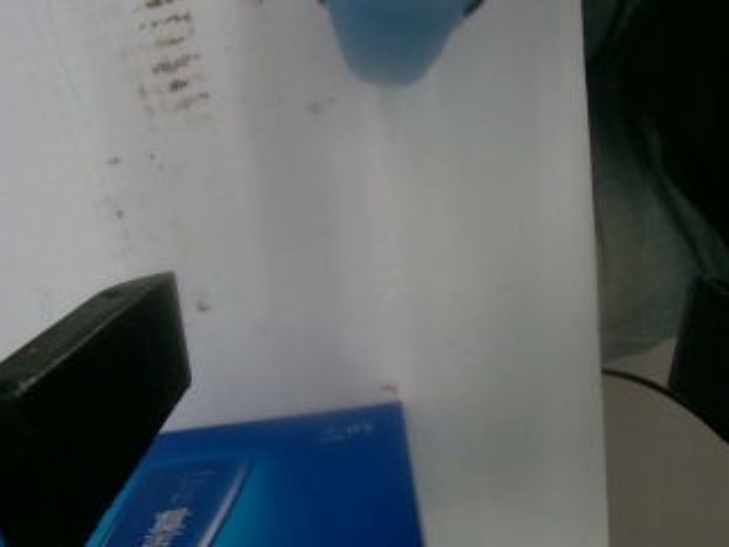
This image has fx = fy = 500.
point <404, 288> camera range = 32.1 centimetres
further back: point <682, 525> or point <572, 78> = point <682, 525>
point <85, 176> range from camera = 30.4 centimetres
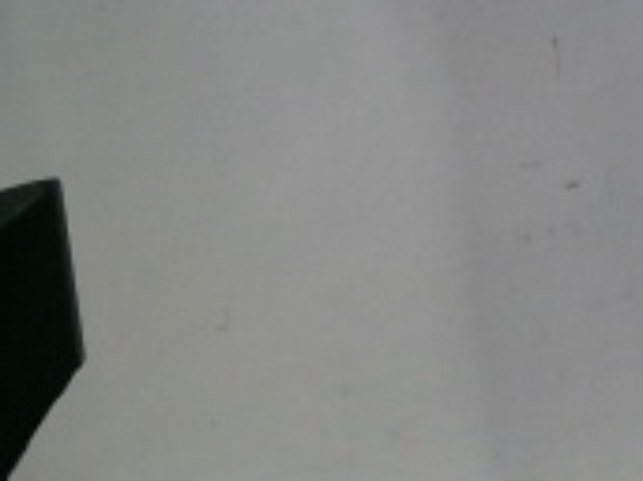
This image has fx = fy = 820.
point <216, 129> camera range = 29.5 centimetres
further back: point <242, 103> or point <16, 336> = point <242, 103>
point <99, 159> range from camera = 30.2 centimetres
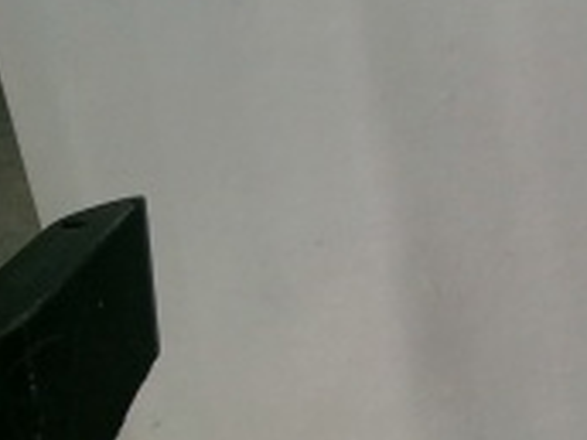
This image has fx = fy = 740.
point <97, 428> camera range = 8.7 centimetres
point <557, 206> range from camera = 21.9 centimetres
